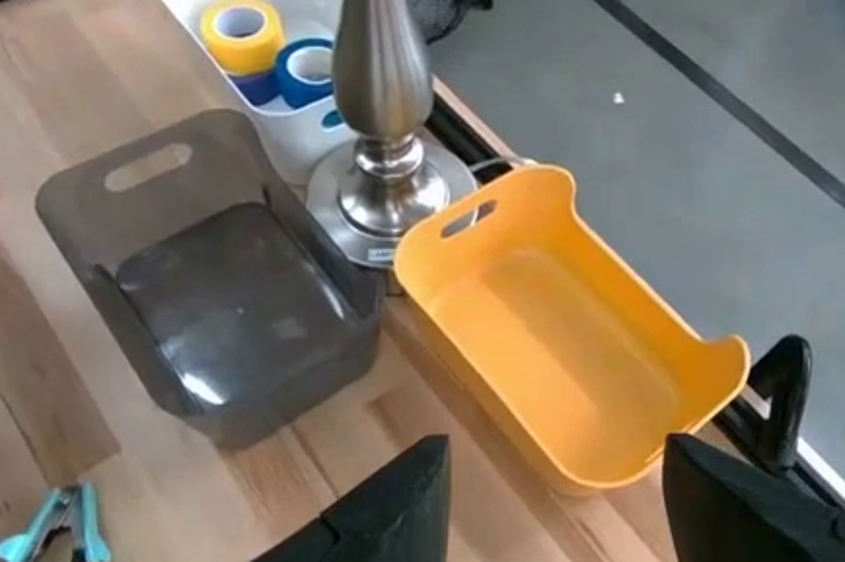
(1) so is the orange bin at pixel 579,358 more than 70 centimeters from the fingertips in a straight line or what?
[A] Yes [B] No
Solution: B
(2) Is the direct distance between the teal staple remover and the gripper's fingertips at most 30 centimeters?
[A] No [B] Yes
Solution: A
